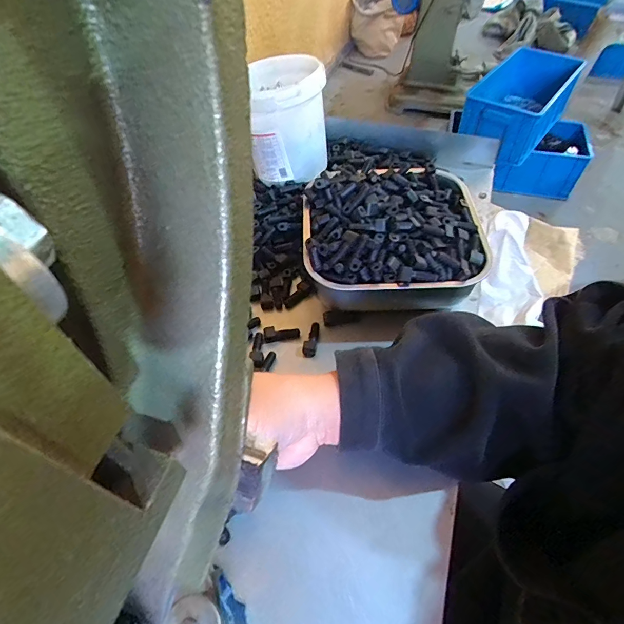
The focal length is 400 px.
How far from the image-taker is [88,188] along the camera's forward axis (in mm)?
91

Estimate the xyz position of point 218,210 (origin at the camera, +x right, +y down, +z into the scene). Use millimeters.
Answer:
(-23, -25, 99)

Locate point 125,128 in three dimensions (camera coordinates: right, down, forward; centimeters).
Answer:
(-4.3, -4.2, 9.3)

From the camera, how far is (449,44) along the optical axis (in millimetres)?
2166

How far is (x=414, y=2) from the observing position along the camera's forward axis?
209.7cm

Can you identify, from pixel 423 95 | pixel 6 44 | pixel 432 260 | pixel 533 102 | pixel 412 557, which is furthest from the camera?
pixel 423 95

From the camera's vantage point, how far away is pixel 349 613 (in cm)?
27.5

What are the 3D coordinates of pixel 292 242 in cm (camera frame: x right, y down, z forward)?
(-2.2, -7.9, 46.1)

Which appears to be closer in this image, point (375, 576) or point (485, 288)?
point (375, 576)

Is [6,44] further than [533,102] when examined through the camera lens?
No

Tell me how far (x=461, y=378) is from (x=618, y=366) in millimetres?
95

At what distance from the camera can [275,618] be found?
274 mm

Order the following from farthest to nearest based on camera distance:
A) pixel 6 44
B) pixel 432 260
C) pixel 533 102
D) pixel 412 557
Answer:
pixel 533 102 > pixel 432 260 > pixel 412 557 > pixel 6 44

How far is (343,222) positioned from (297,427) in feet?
0.71

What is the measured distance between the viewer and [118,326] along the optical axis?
0.365 ft

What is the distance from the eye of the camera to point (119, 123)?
9.2 centimetres

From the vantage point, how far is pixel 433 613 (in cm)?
27.2

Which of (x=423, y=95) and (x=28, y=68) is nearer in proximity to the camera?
(x=28, y=68)

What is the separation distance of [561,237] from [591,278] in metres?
0.23

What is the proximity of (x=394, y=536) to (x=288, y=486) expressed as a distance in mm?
87

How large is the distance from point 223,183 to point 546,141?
2141 millimetres

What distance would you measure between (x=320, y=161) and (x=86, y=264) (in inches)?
19.30

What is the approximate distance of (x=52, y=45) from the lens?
0.08 meters
